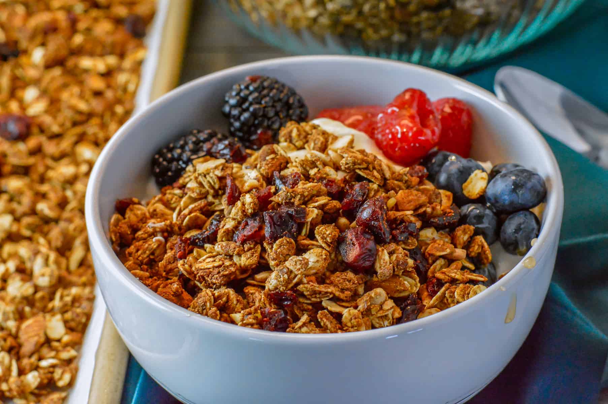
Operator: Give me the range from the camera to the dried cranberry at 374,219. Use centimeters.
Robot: approximately 26.7 centimeters
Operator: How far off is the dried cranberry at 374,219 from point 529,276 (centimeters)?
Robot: approximately 4.8 centimeters
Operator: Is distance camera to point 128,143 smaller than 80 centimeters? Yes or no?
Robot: yes
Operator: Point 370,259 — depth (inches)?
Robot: approximately 10.3 inches
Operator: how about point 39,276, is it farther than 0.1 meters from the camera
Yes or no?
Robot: yes
